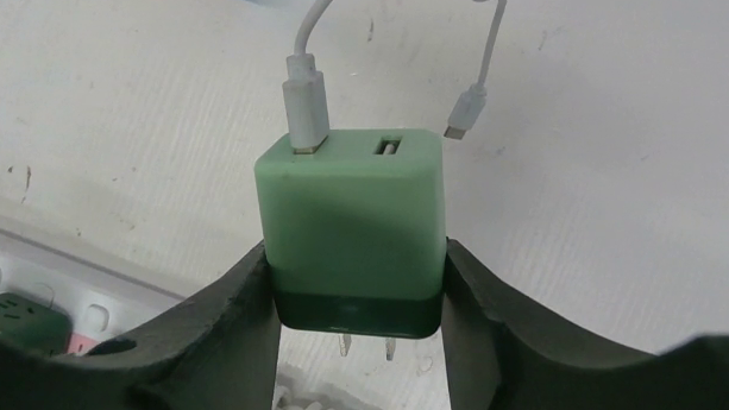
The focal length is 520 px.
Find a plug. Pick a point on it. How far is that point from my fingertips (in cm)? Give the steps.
Where the fingertips would meet: pixel (363, 248), depth ≈ 14.9 cm
Plug: pixel (351, 199), depth ≈ 11.1 cm
Ahead = object depth − fingertip depth = 11.1 − 14.9 = -3.8 cm
Right of the fingertips ≈ -0.2 cm
Down from the fingertips ≈ -1.5 cm
Distance = √(ahead² + right² + down²) = √((-3.8)² + (-0.2)² + (-1.5)²) = 4.1 cm
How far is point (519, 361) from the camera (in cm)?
6.8
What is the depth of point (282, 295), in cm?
12.4
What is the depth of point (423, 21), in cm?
30.7
